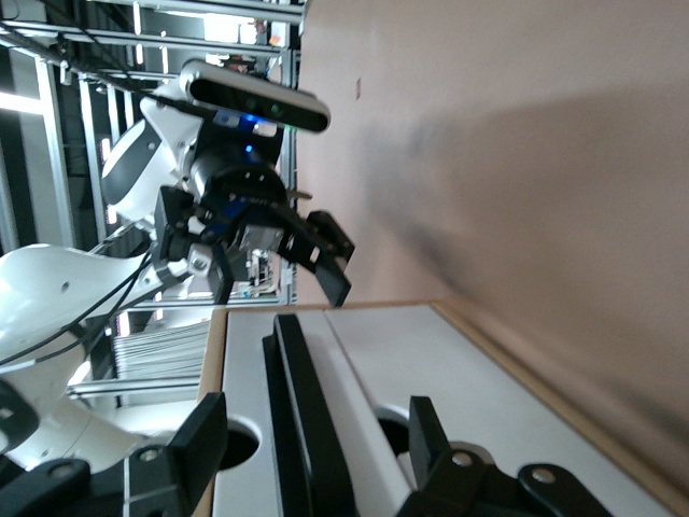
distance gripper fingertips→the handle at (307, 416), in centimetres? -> 0.6 cm
